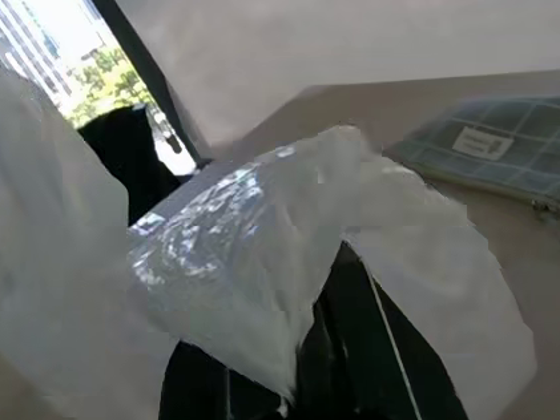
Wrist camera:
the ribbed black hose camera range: can't see any ribbed black hose
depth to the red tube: not in frame
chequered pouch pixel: [518, 145]
